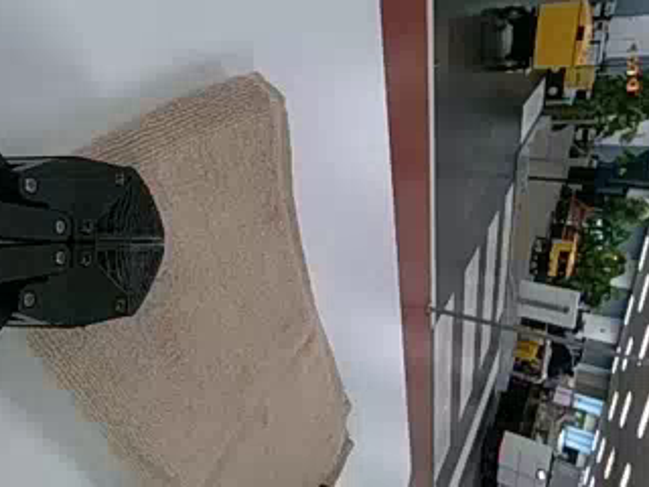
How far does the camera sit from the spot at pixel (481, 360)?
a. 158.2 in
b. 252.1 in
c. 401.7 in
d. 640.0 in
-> b
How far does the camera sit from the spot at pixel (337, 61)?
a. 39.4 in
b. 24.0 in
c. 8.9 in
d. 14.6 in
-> d
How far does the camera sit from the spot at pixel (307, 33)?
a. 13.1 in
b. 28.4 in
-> a
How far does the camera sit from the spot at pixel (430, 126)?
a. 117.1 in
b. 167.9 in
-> a
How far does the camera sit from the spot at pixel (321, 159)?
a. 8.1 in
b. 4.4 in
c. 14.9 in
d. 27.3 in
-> c
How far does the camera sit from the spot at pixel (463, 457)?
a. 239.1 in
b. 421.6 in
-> a
